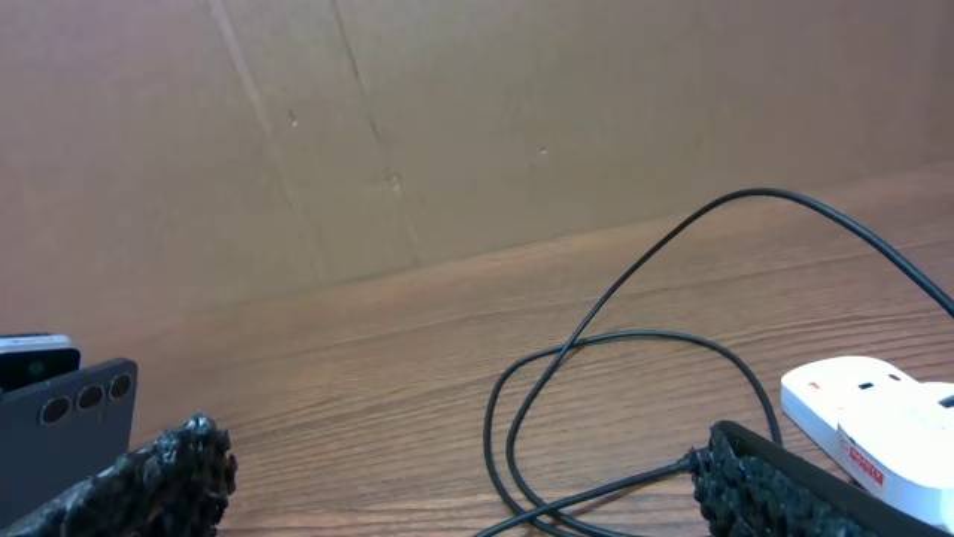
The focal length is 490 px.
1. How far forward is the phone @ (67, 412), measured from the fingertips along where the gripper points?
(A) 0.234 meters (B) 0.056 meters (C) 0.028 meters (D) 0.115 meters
(D)
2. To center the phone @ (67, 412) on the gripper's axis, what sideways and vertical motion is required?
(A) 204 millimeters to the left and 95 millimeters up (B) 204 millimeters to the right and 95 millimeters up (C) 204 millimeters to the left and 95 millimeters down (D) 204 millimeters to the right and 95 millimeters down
(C)
